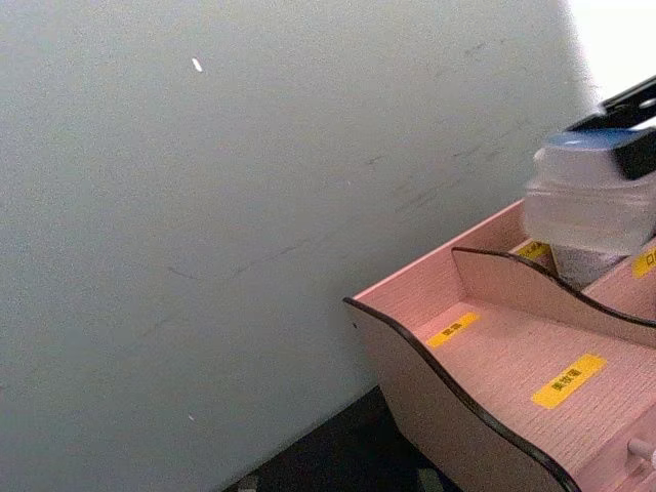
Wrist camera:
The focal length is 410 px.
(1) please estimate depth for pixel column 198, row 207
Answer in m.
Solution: It's 0.351 m away.
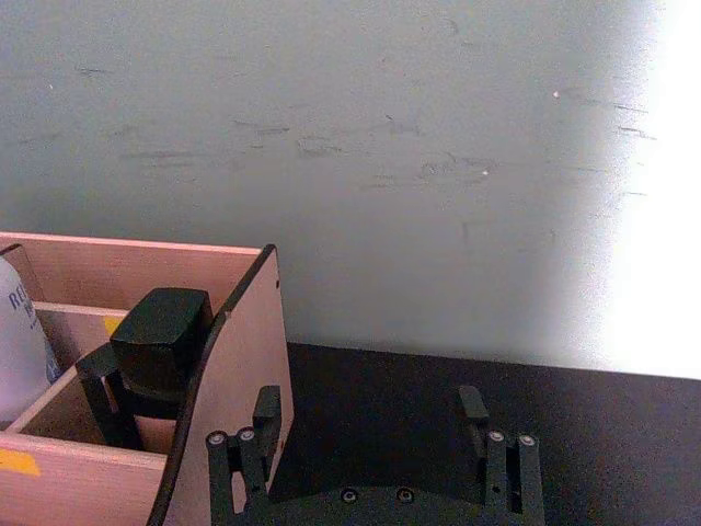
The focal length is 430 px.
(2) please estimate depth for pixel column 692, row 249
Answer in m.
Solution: It's 0.301 m away.
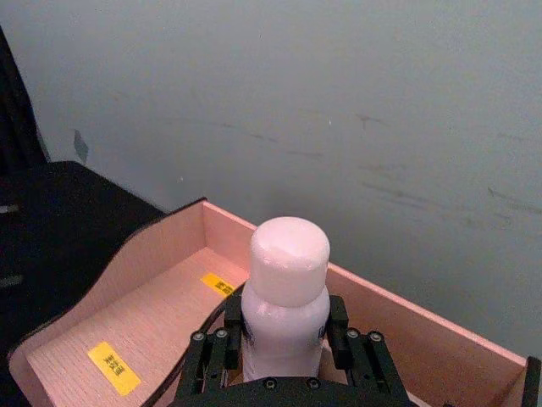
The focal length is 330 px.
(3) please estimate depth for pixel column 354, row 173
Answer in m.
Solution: It's 0.314 m away.
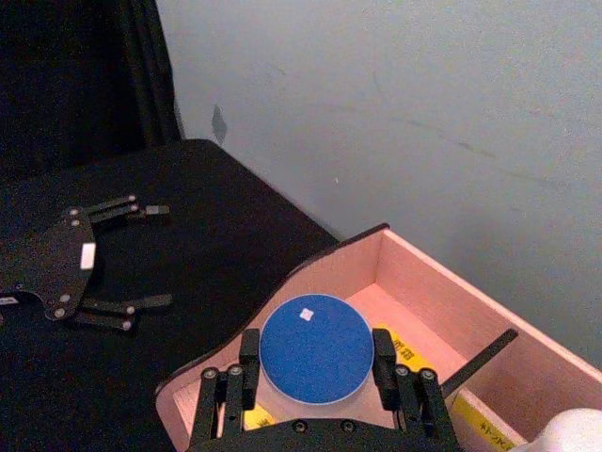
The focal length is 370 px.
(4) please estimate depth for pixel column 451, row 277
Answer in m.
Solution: It's 0.235 m away.
